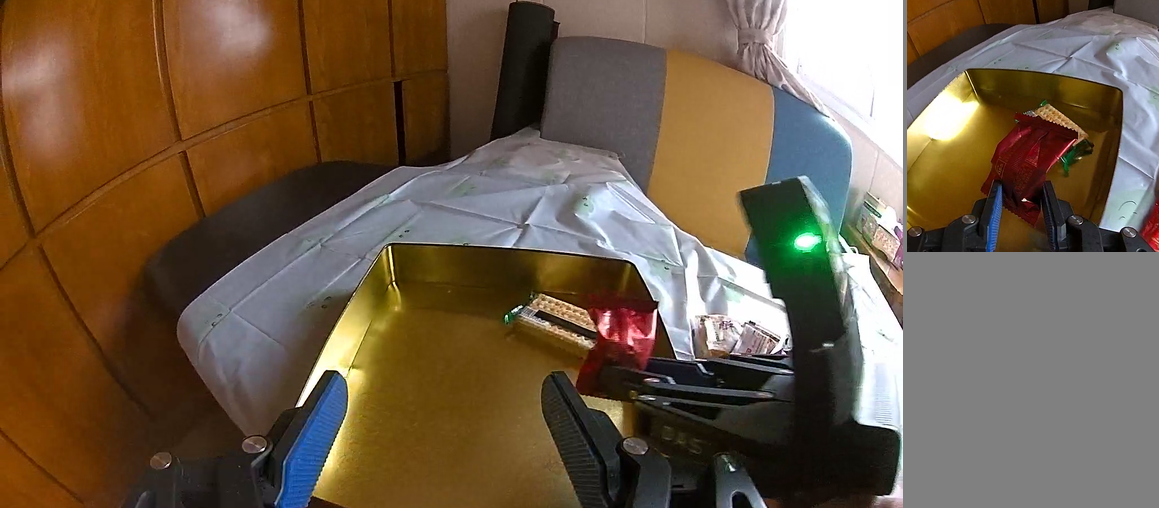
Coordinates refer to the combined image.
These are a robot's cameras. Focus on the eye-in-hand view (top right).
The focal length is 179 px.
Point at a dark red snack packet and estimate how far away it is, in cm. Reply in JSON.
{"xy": [1028, 156], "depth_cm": 10.9}
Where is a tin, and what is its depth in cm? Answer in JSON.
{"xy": [935, 156], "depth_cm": 26.0}
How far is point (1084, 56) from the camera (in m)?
0.343
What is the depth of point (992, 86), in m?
0.318
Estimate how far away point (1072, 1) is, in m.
1.033
